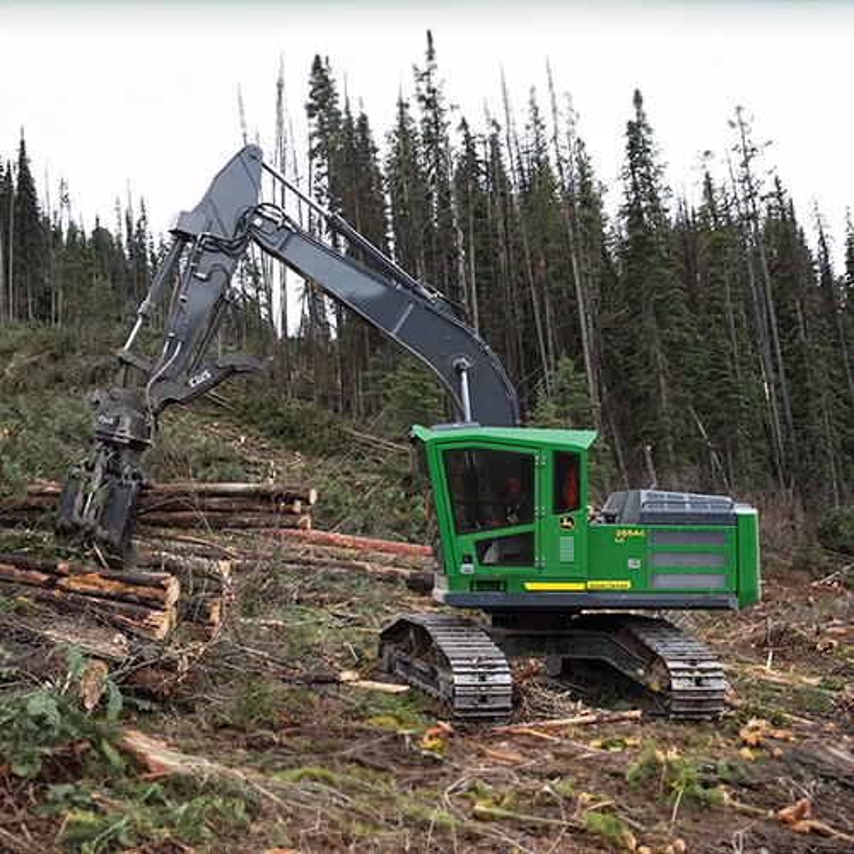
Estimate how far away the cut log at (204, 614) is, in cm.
718.0
